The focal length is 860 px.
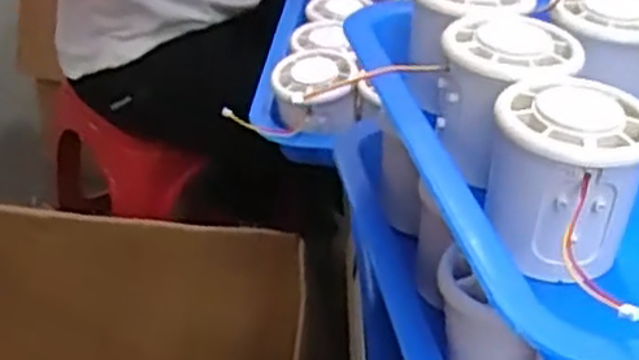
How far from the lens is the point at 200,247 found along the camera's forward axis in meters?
0.99

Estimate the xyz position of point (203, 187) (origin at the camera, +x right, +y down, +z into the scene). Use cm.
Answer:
(-15.3, 1.1, 115.1)

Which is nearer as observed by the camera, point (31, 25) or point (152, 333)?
point (152, 333)

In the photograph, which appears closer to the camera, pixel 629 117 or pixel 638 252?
pixel 629 117

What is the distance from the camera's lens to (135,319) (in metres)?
1.05

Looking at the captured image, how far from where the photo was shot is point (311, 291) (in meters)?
1.06

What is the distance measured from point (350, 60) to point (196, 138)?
540 mm

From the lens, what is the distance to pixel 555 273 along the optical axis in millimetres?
305

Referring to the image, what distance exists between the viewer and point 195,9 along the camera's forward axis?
1060mm

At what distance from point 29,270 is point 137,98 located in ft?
0.80

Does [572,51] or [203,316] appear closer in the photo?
[572,51]

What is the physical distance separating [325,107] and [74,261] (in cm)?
56.3

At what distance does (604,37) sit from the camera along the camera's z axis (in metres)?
0.37

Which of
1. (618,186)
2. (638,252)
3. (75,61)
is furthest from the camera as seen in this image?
(75,61)

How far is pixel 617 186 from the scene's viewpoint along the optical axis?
0.29m

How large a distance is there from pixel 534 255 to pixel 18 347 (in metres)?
0.92

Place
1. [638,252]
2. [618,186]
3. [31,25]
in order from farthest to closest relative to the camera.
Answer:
[31,25] → [638,252] → [618,186]

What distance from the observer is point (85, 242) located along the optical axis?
100.8cm

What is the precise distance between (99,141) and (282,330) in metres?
0.38

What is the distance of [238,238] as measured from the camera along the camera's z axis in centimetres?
98.1

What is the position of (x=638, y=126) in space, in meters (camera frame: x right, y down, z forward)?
(0.112, -0.019, 0.295)

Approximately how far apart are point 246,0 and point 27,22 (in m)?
0.60

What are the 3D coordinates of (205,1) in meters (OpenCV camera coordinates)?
(-0.137, -0.215, 1.056)
